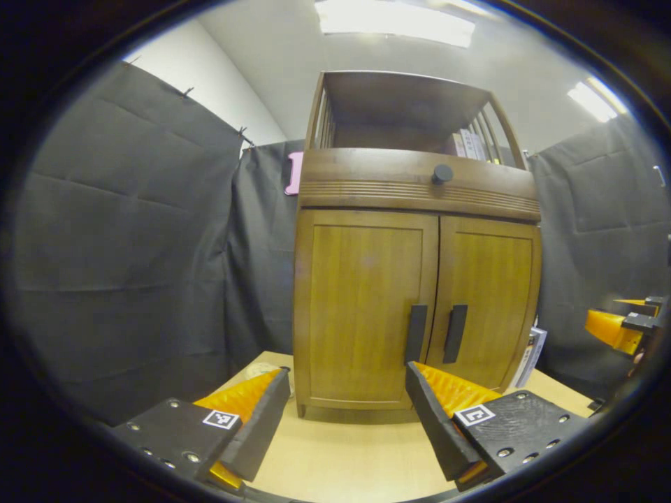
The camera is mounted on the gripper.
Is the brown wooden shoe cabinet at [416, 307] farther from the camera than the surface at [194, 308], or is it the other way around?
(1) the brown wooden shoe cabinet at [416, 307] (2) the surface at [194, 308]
(2) the surface at [194, 308]
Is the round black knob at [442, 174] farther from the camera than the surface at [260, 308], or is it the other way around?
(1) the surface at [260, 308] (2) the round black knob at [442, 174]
(1) the surface at [260, 308]
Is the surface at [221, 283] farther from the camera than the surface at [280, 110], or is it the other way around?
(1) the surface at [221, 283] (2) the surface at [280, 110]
(2) the surface at [280, 110]
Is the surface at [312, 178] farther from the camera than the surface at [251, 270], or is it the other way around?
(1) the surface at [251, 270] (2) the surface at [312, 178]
(1) the surface at [251, 270]
